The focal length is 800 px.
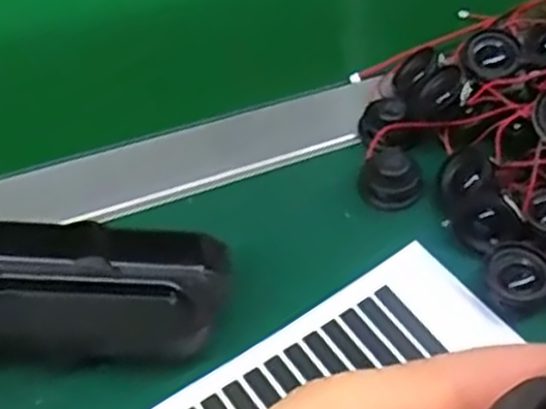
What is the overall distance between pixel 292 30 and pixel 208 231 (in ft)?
2.013

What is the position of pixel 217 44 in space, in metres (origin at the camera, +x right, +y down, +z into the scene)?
(-0.060, -0.180, 0.927)

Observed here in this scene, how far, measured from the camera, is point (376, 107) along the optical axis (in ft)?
1.277

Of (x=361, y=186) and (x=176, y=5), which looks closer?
(x=361, y=186)

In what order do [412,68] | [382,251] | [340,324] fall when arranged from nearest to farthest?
1. [340,324]
2. [382,251]
3. [412,68]

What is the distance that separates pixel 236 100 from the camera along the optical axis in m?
0.960

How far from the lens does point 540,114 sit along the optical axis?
14.18 inches

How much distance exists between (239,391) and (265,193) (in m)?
0.097

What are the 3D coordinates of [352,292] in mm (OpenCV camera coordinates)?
(33, 36, 330)

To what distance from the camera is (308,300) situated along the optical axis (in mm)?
337

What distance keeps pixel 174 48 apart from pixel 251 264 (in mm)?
622

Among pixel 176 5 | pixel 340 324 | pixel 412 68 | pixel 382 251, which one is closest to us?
pixel 340 324

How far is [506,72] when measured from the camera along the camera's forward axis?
382 millimetres

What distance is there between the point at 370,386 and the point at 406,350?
0.208 m

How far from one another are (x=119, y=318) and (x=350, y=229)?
0.343ft

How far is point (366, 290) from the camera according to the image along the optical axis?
0.330 meters

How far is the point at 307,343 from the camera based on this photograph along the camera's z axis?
0.315 m

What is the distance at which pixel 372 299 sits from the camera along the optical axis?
1.072 ft

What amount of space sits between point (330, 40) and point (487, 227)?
621 millimetres

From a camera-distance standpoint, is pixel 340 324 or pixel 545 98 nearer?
pixel 340 324

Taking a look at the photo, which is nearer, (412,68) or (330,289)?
(330,289)

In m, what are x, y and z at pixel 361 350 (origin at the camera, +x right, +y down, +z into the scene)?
(0.035, 0.057, 0.312)

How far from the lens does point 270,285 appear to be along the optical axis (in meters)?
0.338
